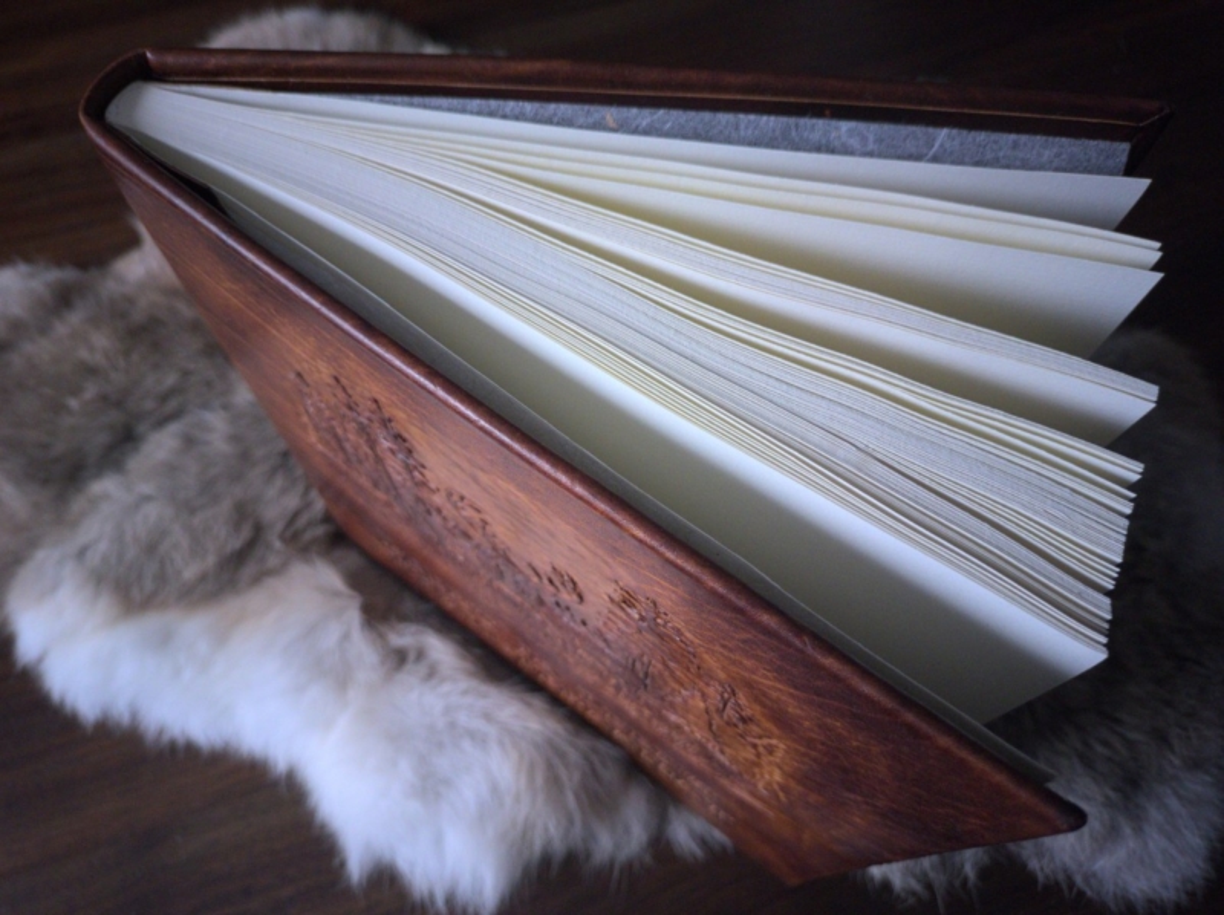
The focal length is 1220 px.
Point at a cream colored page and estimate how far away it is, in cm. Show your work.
Position in the image: (781, 162)
Edges: (199, 94), (1132, 201)
Size in the image = √((1132 - 199)² + (201 - 94)²) = 939 px
Actual size ≈ 13.7 cm
Distance from the camera = focal length × actual size / size in the image = 1220 × 13.7 / 939 = 17.8 cm
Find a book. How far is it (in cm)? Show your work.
Position in the image: (713, 384)
Edges: (94, 109), (1111, 560)
Size in the image = √((1111 - 94)² + (560 - 109)²) = 1113 px
Actual size ≈ 15.4 cm
Distance from the camera = focal length × actual size / size in the image = 1220 × 15.4 / 1113 = 16.9 cm
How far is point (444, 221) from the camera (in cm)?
17.2
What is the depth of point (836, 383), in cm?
15.9
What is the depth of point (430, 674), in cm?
24.1
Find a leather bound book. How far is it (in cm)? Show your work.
Position in the image: (563, 525)
Edges: (188, 51), (969, 846)
Size in the image = √((969 - 188)² + (846 - 51)²) = 1114 px
Actual size ≈ 16.3 cm
Distance from the camera = focal length × actual size / size in the image = 1220 × 16.3 / 1114 = 17.9 cm
